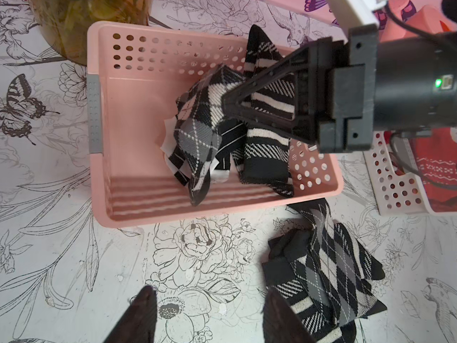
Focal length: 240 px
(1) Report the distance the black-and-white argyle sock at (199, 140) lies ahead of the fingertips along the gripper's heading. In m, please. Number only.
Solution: 0.145
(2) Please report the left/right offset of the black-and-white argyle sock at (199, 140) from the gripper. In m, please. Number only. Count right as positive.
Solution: -0.011
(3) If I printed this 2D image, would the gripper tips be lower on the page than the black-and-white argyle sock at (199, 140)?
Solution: yes
